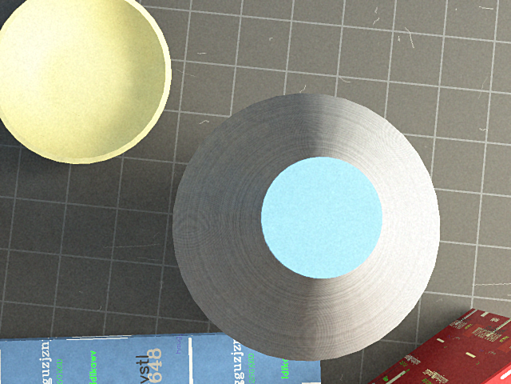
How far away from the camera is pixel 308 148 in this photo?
274 millimetres

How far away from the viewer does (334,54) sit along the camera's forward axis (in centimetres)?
55.4

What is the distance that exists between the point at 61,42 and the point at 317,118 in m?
0.292

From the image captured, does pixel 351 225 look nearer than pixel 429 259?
Yes

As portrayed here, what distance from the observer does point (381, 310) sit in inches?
11.68

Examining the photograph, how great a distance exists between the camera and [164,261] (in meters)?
0.547

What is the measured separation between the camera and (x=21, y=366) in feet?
1.730

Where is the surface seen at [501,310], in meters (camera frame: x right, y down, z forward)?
(0.139, 0.067, 0.545)

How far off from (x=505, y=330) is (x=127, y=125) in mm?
234

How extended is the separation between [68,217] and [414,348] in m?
0.210

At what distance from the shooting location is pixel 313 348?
30.4cm

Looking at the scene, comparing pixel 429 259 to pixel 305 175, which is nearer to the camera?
pixel 305 175

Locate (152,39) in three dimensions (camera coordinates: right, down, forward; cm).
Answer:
(-5.7, -8.4, 53.4)

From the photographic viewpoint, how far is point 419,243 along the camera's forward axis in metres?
0.298

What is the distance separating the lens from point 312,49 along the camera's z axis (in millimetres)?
555

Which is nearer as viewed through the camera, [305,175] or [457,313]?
[305,175]
